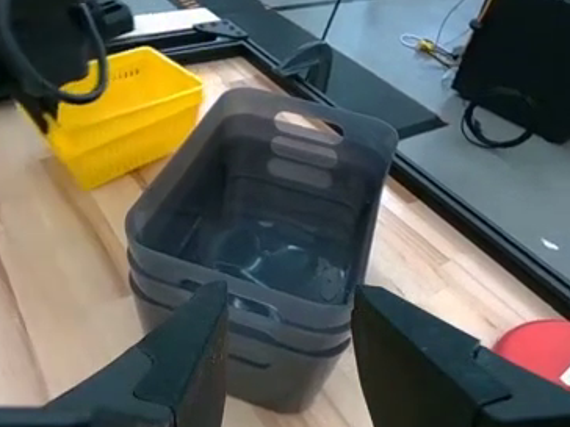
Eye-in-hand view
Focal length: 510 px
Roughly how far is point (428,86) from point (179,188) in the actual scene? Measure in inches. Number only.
100.6
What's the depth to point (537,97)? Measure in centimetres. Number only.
231.9
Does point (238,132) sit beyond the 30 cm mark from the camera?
yes
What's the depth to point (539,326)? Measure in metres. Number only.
0.397
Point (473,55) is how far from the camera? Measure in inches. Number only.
95.2
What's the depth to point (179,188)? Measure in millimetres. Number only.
349
